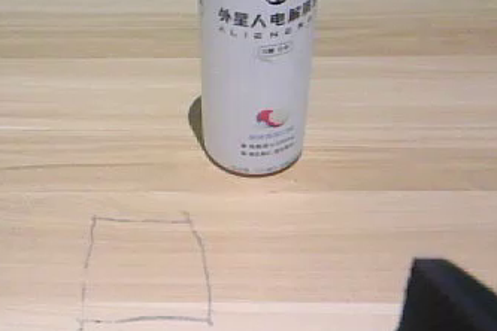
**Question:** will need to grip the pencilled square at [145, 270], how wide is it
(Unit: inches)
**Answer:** 2.7 inches

